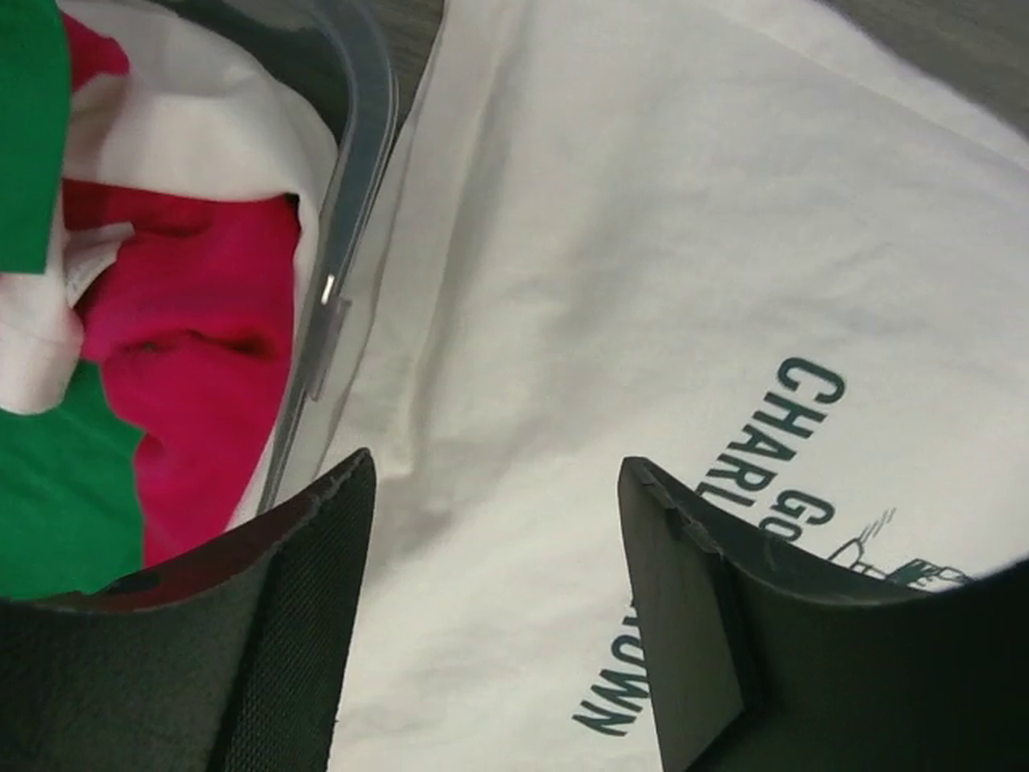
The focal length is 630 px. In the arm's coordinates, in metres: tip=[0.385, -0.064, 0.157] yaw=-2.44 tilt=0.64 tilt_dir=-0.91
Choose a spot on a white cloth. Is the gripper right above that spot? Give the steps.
White cloth: pixel (684, 216)
Spot straight below the gripper: (496, 353)
Offset right in the picture: about 0.084 m
Offset up in the picture: about 0.061 m
Picture right, in the arm's axes = (cos(yaw), sin(yaw)) = (cos(-2.44), sin(-2.44)) = (-0.764, -0.645)
Picture up, in the arm's axes = (-sin(yaw), cos(yaw)) = (0.645, -0.764)
Move = offset right * picture right + offset up * picture up = 0.084 * (-0.764, -0.645) + 0.061 * (0.645, -0.764) = (-0.025, -0.101) m
Goal = tip + move = (0.385, -0.064) + (-0.025, -0.101) = (0.360, -0.165) m
Length of the move = sqrt((-0.025)^2 + (-0.101)^2) = 0.104 m
Lined up (within 0.02 m)? 0.104 >= 0.02, so no
